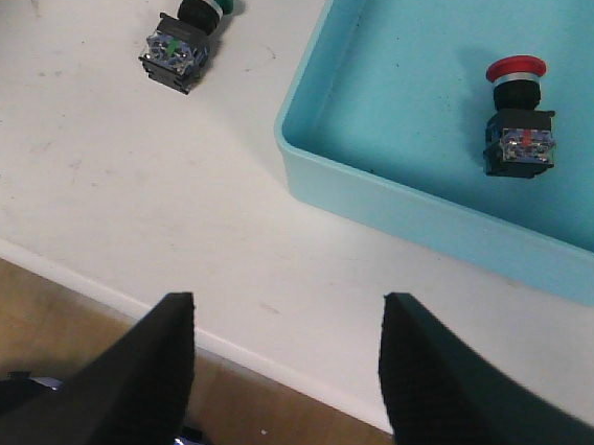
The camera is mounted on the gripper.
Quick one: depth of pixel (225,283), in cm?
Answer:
approx. 33.5 centimeters
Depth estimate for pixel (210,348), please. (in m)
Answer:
approx. 0.328 meters
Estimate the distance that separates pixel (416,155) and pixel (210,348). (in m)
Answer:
approx. 0.192 meters
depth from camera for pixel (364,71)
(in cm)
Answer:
approx. 37.8 centimeters
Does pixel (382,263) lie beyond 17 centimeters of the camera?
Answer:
yes
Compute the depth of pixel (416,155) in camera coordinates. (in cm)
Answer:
approx. 36.3 centimeters
